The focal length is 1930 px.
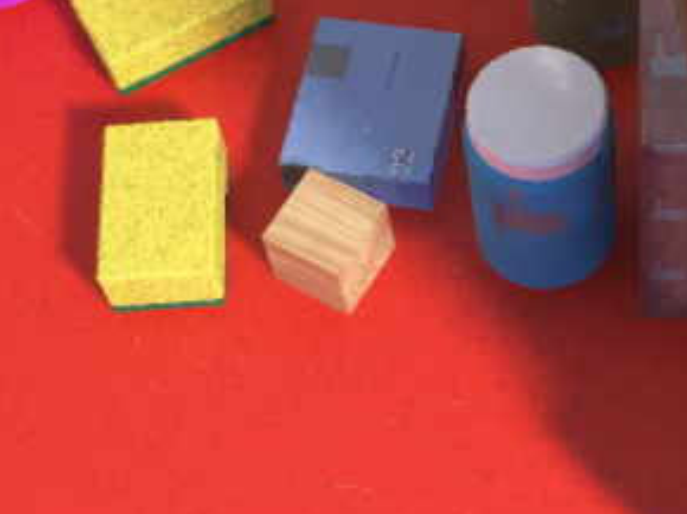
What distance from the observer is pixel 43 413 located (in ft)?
2.986

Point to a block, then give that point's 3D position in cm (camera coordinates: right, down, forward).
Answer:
[330, 240], at (-0.6, -0.8, 88.6)

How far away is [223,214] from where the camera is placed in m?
0.935

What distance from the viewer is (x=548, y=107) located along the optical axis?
818mm

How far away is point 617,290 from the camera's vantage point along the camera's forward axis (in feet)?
2.958

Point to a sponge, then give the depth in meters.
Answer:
[171, 3], 0.974 meters

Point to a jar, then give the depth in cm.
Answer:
(541,166), 80.7 cm

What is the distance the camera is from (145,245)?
90.5 centimetres

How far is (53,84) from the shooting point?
0.998m

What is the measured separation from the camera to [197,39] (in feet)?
3.209

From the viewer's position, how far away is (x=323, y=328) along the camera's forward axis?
0.912 m
